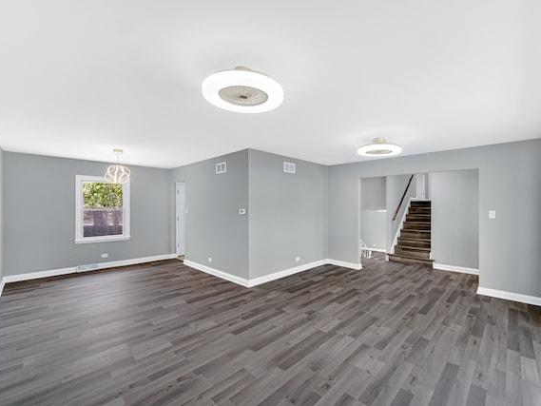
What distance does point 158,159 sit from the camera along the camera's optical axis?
571cm

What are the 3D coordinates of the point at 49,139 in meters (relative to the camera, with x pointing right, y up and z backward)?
(-3.37, 0.98, -4.06)

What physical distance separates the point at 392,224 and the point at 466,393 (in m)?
5.68

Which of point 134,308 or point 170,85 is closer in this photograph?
point 170,85

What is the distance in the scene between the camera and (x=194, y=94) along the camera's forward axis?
7.84 ft

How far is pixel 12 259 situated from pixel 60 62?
5.12 metres

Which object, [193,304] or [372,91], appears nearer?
[372,91]

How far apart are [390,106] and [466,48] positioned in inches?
38.0

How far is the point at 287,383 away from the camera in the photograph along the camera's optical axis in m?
2.07

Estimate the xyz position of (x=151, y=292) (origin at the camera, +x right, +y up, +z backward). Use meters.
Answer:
(-1.99, -1.51, -4.37)

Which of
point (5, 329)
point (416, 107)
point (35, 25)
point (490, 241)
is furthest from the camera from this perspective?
point (490, 241)

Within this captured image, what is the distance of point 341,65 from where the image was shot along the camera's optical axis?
71.6 inches

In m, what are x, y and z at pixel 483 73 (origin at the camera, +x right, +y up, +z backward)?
(1.64, 0.99, -1.87)

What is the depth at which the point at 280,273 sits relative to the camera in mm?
5102

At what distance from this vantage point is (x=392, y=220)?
714 cm

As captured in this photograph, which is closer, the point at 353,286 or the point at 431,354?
the point at 431,354

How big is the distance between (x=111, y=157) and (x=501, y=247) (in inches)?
292

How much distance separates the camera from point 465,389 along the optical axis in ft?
6.32

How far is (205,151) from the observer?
4.86 m

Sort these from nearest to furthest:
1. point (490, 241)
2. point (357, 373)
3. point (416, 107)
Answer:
point (357, 373), point (416, 107), point (490, 241)

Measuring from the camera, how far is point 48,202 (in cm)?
545

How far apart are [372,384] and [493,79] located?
2.65 m

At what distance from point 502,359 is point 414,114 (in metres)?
2.57
